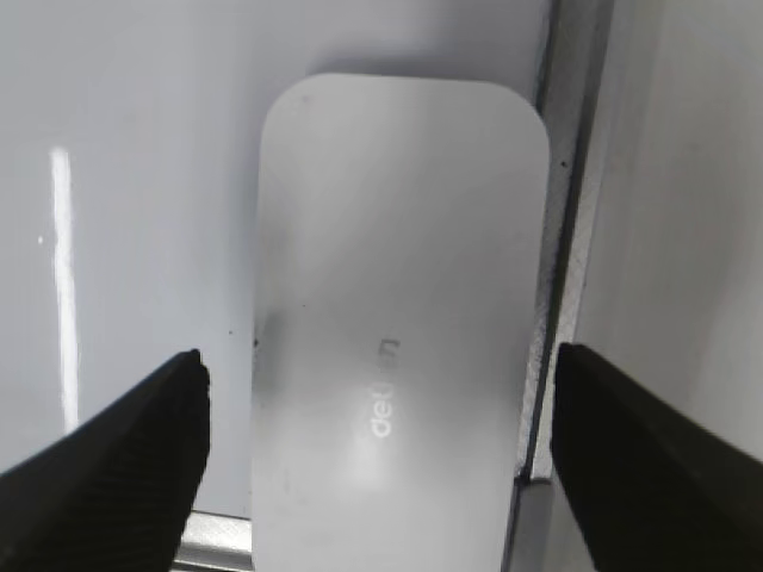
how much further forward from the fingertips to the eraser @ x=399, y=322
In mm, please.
The gripper's remaining advance to be level with the eraser @ x=399, y=322 is 19 millimeters.
